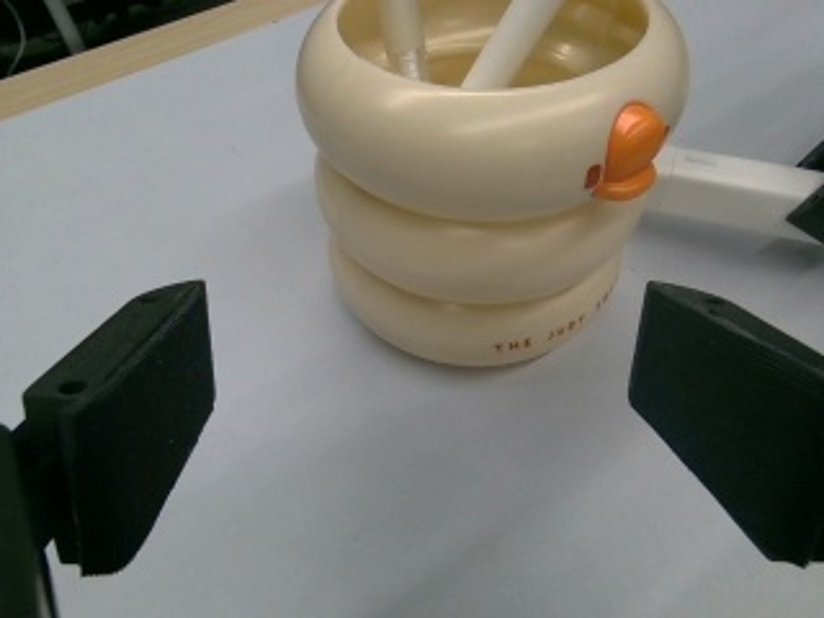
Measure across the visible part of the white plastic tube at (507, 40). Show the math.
Real span ≈ 1.2 cm
Edge pixels: (492, 31), (528, 53)
Apparent span = √((528 - 492)² + (53 - 31)²) = 42 px
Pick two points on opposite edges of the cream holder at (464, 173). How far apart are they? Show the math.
Real span ≈ 8.9 cm
Edge pixels: (318, 182), (650, 182)
Apparent span = 650 - 318 = 332 px
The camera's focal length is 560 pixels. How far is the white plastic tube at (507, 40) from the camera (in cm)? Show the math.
Depth = focal length · real span / apparent span = 560 · 1.2 / 42 = 16.0 cm
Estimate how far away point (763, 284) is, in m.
0.204
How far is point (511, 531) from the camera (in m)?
0.156
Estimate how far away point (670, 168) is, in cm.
20.0
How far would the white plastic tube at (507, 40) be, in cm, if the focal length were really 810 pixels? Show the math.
Depth = focal length · real span / apparent span = 810 · 1.2 / 42 = 23.1 cm
